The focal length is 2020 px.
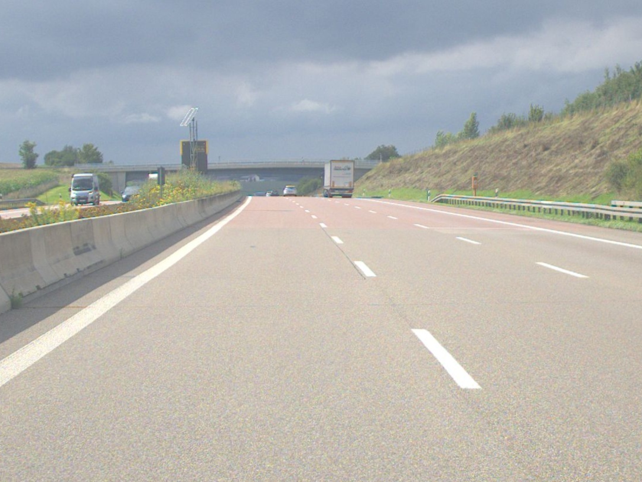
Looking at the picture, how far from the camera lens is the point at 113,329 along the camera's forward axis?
20.6 m

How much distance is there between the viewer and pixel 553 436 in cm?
1236

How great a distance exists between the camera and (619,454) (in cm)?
1167

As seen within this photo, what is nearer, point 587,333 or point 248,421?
point 248,421

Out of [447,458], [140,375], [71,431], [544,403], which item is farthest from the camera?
[140,375]

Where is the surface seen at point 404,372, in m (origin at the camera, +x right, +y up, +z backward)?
(0.67, -1.06, -16.45)

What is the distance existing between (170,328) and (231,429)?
8.25 meters

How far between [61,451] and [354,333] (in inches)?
358

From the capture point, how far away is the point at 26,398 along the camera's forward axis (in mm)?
14102

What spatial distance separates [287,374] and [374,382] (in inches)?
31.9

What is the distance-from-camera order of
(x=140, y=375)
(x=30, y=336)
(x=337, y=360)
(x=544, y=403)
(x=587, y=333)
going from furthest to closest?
(x=587, y=333) > (x=30, y=336) > (x=337, y=360) > (x=140, y=375) > (x=544, y=403)

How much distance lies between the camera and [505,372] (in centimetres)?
1652

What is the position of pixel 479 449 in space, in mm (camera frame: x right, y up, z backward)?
(930, -1210, -11844)

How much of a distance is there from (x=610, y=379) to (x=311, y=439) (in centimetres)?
453

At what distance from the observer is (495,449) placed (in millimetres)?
11799

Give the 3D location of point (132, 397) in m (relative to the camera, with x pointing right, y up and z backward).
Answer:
(-1.31, -1.08, -14.09)

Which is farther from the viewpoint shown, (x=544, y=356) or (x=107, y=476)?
(x=544, y=356)

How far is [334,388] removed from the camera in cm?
1508

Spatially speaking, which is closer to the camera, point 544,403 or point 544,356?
point 544,403

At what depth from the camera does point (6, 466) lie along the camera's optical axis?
10.8 meters

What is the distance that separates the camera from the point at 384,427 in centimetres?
1270

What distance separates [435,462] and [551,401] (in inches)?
131

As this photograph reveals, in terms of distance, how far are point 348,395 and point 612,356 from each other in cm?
443
